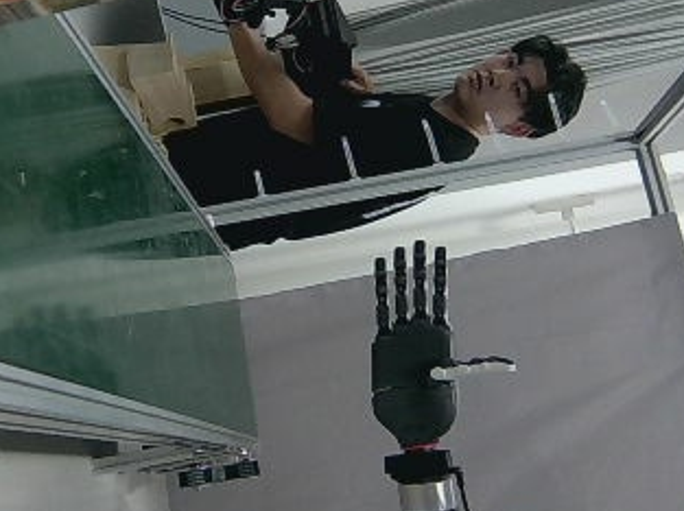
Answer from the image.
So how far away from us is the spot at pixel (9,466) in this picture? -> ~0.93 metres
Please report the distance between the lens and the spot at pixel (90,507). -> ~1.17 metres
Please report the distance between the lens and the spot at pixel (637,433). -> ~1.70 metres
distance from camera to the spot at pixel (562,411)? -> ~1.71 metres
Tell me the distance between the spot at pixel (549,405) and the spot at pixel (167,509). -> ~0.64 metres
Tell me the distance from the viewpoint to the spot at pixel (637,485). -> ~1.68 metres
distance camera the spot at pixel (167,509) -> ~1.57 metres
